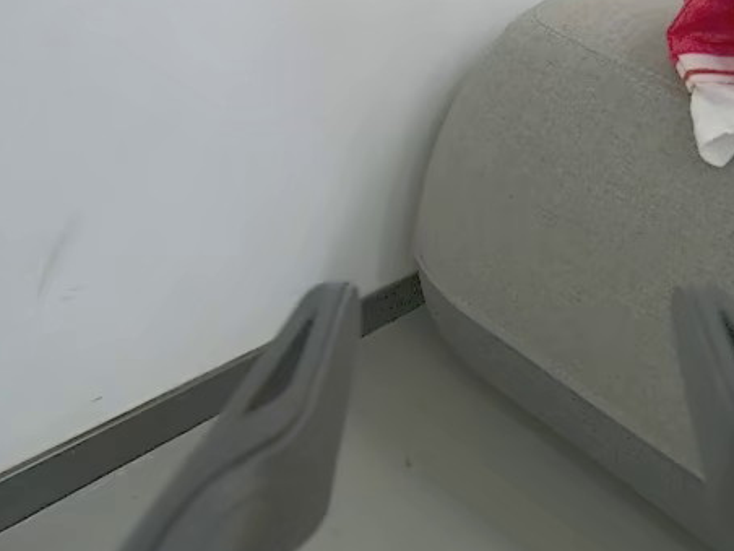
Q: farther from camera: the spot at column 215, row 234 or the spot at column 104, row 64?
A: It's the spot at column 215, row 234.
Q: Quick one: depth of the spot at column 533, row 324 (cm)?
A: 56.3 cm, roughly.
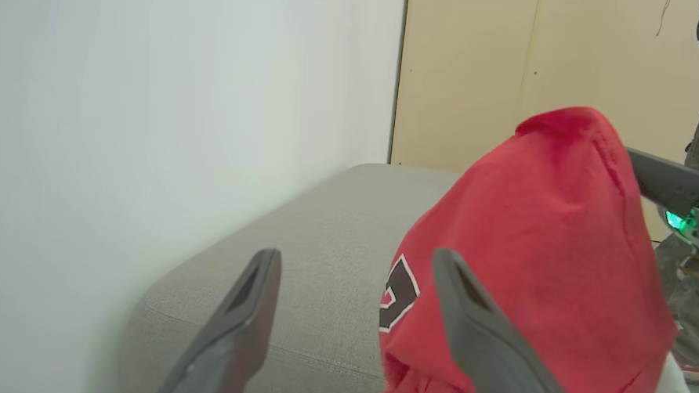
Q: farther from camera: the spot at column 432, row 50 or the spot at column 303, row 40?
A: It's the spot at column 432, row 50.
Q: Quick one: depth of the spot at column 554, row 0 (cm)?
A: 141.9 cm, roughly.
